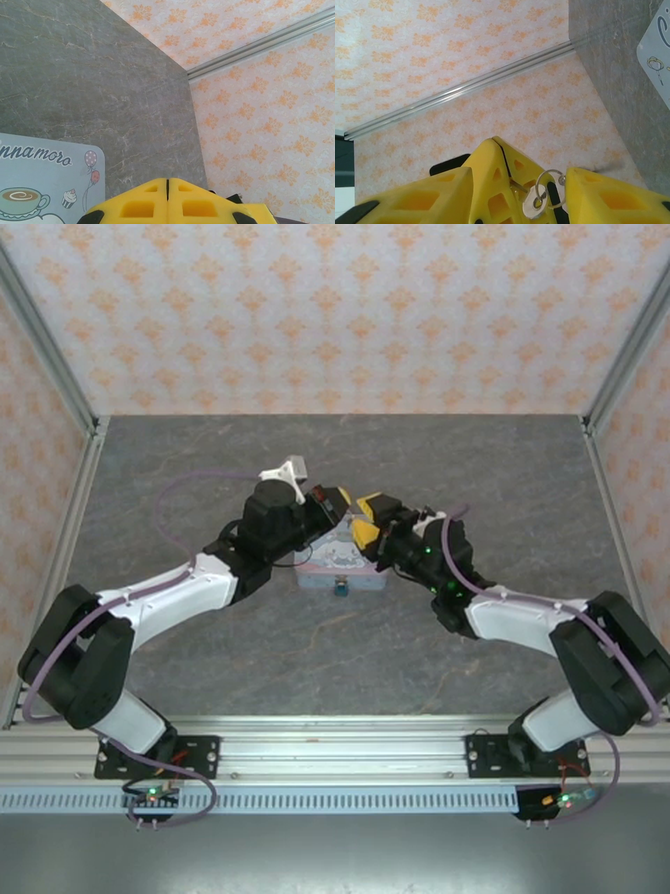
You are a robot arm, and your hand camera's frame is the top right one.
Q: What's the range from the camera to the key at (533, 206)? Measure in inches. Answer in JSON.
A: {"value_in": 4}
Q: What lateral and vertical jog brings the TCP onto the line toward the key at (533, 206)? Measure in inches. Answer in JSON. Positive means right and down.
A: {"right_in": 0, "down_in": 1}
